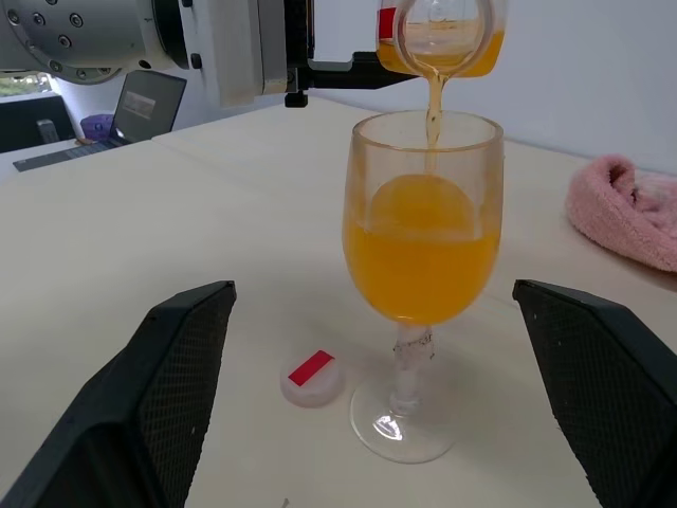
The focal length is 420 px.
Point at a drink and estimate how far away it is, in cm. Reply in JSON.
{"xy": [419, 261], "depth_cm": 16.3}
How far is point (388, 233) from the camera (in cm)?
16.3
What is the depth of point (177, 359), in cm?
6.8
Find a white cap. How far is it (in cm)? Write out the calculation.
Pixel: (311, 380)
Edges: (281, 391), (342, 370)
Size in the image = √((342 - 281)² + (391 - 370)²) = 65 px
Actual size ≈ 3.9 cm
Depth = focal length · actual size / size in the image = 420 · 3.9 / 65 = 25.2 cm
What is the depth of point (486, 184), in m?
0.159
